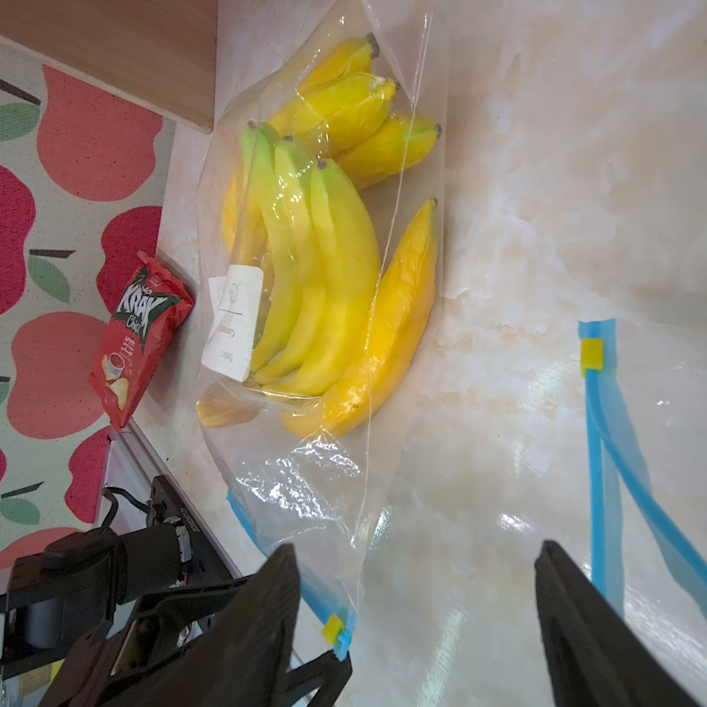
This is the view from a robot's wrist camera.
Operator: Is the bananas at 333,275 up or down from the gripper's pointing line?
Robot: Shift up.
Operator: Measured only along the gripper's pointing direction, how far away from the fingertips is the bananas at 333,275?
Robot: 5.7in ahead.
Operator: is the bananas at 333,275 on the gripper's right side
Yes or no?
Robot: no
